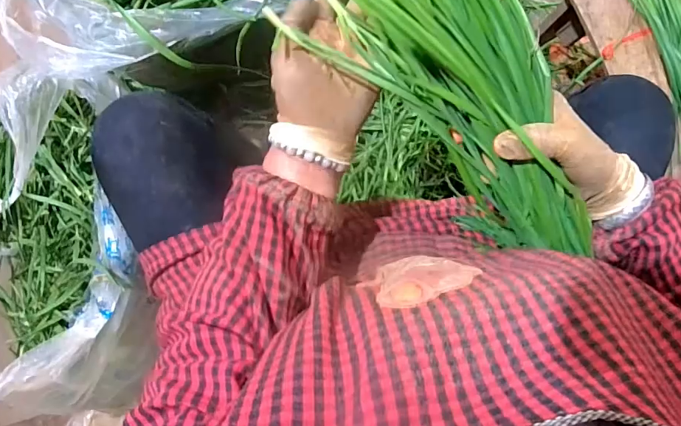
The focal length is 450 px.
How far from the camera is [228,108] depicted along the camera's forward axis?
2.567 feet

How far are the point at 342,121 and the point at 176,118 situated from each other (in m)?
0.184

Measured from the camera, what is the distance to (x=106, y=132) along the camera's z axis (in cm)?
39.0

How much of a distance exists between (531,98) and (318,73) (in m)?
0.161

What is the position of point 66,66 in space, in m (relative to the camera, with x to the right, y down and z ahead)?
(-0.308, -0.159, 0.421)

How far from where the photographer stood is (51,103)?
1.708 ft

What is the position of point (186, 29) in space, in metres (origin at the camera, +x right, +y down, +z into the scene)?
(-0.164, -0.192, 0.432)

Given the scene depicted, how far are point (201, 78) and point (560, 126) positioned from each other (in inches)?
25.76

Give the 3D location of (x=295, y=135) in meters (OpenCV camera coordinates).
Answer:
(-0.034, -0.059, 0.342)

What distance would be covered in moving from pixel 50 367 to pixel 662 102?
2.578 feet

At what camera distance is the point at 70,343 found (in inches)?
20.43

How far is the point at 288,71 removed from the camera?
0.331 m

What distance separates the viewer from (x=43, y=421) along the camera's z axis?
2.921 ft

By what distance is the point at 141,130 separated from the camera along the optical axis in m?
0.394

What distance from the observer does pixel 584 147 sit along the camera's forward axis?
0.935ft

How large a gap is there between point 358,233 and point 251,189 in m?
0.153

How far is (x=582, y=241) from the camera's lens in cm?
31.8
